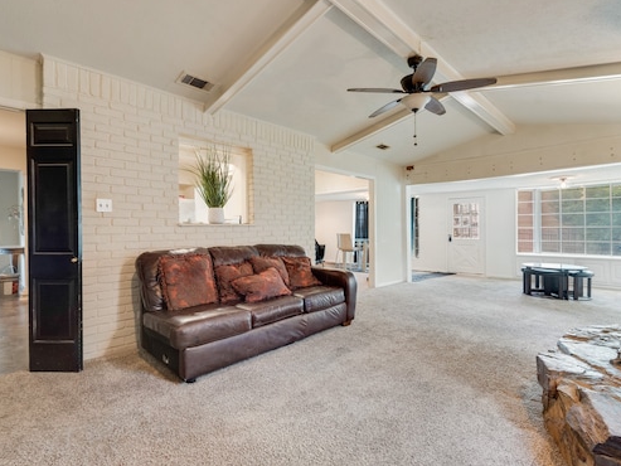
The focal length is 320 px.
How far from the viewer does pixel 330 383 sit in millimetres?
2403

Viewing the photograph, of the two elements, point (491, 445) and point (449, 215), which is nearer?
point (491, 445)

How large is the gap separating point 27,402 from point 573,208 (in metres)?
8.94

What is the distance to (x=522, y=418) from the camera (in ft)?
6.33

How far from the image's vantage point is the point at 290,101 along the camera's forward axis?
12.9 ft

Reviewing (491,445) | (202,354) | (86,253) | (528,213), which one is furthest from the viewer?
(528,213)

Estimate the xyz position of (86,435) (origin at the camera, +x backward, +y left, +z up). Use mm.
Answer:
(-1815, 1254, -1133)

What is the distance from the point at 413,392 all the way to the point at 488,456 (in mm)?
663

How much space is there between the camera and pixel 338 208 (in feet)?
34.3

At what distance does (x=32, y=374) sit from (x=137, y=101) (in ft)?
8.46

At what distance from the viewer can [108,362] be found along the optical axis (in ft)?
9.43

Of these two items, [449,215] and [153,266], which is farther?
[449,215]

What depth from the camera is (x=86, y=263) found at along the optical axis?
2.90 m

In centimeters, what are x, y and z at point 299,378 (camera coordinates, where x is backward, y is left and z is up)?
(-249, 9, -113)

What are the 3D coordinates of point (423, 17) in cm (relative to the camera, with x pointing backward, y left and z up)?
(-269, -96, 182)

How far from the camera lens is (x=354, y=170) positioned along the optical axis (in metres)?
5.89

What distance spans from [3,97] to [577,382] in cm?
451

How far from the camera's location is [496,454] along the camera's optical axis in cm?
163

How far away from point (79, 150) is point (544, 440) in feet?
12.6

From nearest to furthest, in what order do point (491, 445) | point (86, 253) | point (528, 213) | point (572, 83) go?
point (491, 445) < point (86, 253) < point (572, 83) < point (528, 213)

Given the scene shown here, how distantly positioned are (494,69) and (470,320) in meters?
2.93

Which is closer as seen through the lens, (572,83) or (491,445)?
(491,445)

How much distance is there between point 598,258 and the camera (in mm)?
6303
